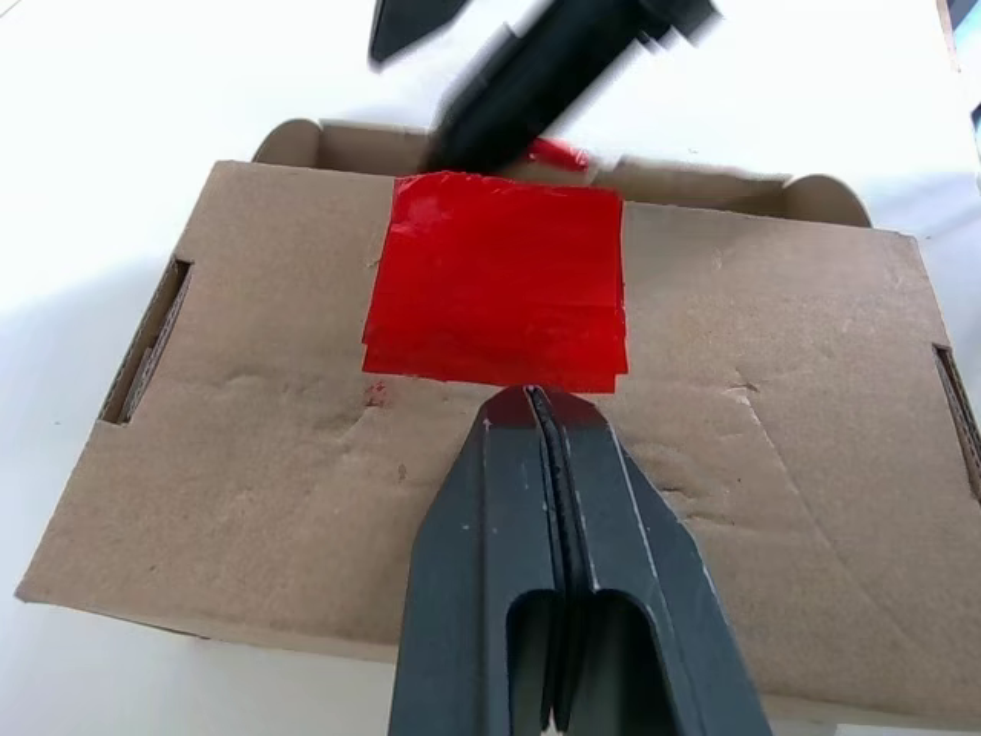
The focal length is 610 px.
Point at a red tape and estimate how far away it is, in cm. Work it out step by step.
Location: (498, 284)
Edges: (378, 270), (622, 292)
Size in pixels = √((622 − 378)² + (292 − 270)²) = 245 px
Physical size ≈ 4.7 cm
Depth = focal length × physical size ÷ size in pixels = 610 × 4.7 ÷ 245 = 11.7 cm
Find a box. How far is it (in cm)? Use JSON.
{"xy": [253, 483], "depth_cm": 9.6}
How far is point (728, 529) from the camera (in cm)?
9.3
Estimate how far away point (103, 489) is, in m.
0.093
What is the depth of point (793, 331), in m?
0.114
